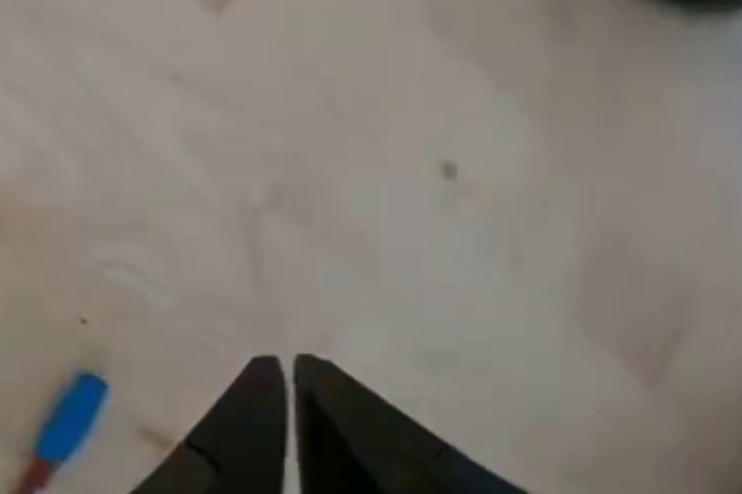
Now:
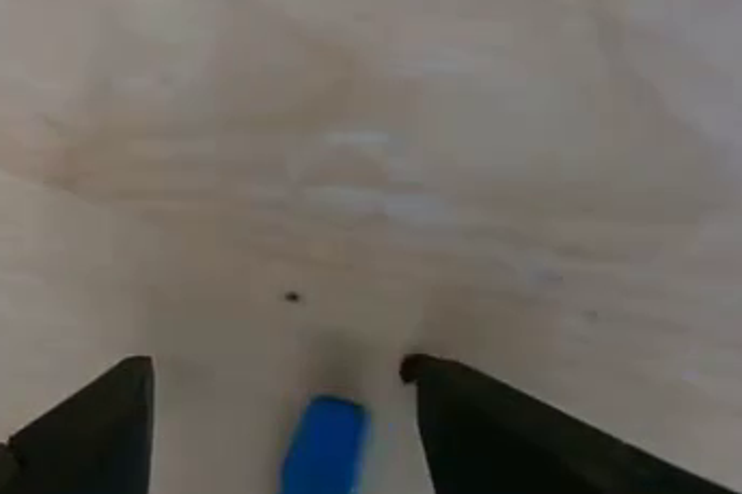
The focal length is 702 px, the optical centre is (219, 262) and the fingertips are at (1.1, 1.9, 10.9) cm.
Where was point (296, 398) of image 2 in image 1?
[69, 373]
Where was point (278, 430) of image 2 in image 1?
[53, 390]
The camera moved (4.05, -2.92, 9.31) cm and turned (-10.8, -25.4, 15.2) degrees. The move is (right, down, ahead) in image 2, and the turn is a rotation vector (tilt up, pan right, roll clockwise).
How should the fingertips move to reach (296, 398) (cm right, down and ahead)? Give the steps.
Same point in image 1: (69, 373)
Lens distortion: small
Corrected for the turn = (69, 373) rotated by (10.8, 25.4, -15.2) degrees = (399, 233)
Shift in y = 233 − 398 = -165 px
Pixels from centre = 233 − 262 = -29 px
Depth = (focal length × move down − pixels from centre × move ahead) / shift = (702 × (-2.92) − (-29) × 9.31) / (-165) = (-2049.84 − (-269.99)) / (-165) = -1779.85 / (-165) = 10.8 cm
Right of the camera = (x − centre x) × depth / focal length = (296 − 219) × 10.8 / 702 = 1.2 cm
Down from the camera = (y − centre y) × depth / focal length = (398 − 262) × 10.8 / 702 = 2.1 cm
From the fingertips = (right, down, depth) − fingertips = (1.2, 2.1, 10.8) − (1.1, 1.9, 10.9) = (0.1, 0.2, -0.1) cm
Would the fingertips close on that exact spot? yes
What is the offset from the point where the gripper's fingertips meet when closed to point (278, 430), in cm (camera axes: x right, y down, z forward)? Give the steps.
Same point in image 1: (53, 390)
Lens distortion: small
Corrected for the turn = (53, 390) rotated by (10.8, 25.4, -15.2) degrees = (388, 253)
Shift in y = 253 − 430 = -177 px
Pixels from centre = 253 − 262 = -9 px
Depth = (focal length × move down − pixels from centre × move ahead) / shift = (702 × (-2.92) − (-9) × 9.31) / (-177) = (-2049.84 − (-83.79)) / (-177) = -1966.05 / (-177) = 11.1 cm
Right of the camera = (x − centre x) × depth / focal length = (278 − 219) × 11.1 / 702 = 0.9 cm
Down from the camera = (y − centre y) × depth / focal length = (430 − 262) × 11.1 / 702 = 2.7 cm
From the fingertips = (right, down, depth) − fingertips = (0.9, 2.7, 11.1) − (1.1, 1.9, 10.9) = (-0.2, 0.8, 0.2) cm
Would the fingertips close on that exact spot? yes
